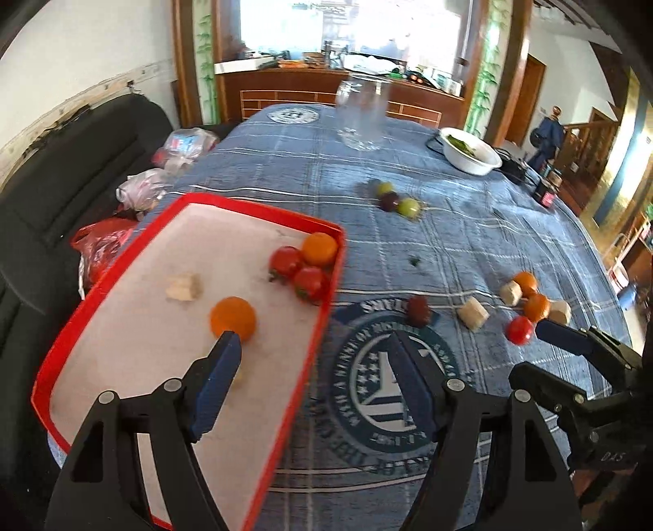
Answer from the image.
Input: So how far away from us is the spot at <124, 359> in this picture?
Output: 0.159 metres
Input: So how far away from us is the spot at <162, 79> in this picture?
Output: 1.008 metres
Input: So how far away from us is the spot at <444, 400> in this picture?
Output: 0.065 metres
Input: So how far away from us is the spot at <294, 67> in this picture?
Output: 0.875 metres
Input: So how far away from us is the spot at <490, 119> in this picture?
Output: 0.960 metres
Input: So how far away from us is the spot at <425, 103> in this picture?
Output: 0.907 metres
